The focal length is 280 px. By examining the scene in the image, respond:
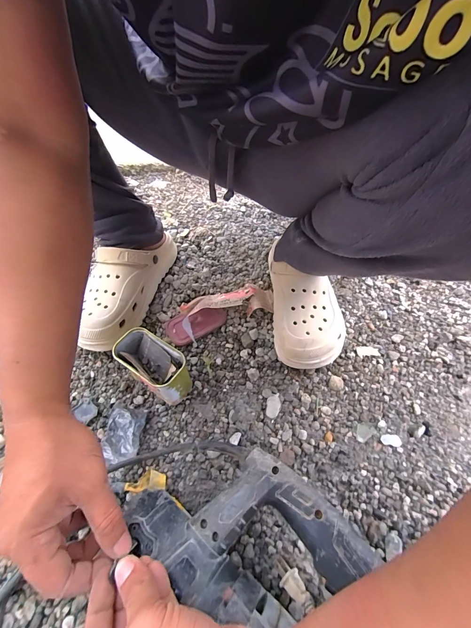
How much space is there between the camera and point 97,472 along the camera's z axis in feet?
0.74

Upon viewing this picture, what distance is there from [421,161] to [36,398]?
0.30 meters

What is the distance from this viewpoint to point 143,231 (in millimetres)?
481

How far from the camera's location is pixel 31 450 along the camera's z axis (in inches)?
8.28

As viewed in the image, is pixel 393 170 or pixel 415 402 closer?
pixel 393 170

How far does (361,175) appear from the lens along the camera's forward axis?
17.7cm

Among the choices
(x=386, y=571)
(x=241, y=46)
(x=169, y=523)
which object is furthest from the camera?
(x=169, y=523)

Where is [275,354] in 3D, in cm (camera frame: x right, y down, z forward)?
(6.5, 6.6, 45.2)

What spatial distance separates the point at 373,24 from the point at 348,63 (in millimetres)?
23

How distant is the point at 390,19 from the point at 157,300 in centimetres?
45.9

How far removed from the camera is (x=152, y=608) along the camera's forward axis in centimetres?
16.2

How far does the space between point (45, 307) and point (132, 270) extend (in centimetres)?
23.1

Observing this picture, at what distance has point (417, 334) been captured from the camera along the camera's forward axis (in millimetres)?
492

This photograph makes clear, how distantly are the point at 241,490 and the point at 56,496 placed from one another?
6.36 inches

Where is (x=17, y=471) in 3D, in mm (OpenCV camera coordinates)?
(-160, 116, 205)

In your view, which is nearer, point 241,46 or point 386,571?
point 386,571

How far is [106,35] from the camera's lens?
0.976 ft

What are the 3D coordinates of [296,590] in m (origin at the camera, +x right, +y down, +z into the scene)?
(0.061, 0.273, 0.276)

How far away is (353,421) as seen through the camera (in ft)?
1.28

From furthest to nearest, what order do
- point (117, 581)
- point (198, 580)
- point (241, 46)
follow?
point (198, 580) > point (117, 581) > point (241, 46)

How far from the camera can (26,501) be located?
194 mm

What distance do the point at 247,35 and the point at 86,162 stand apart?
0.18 meters

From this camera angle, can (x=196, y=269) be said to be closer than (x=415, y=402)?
No
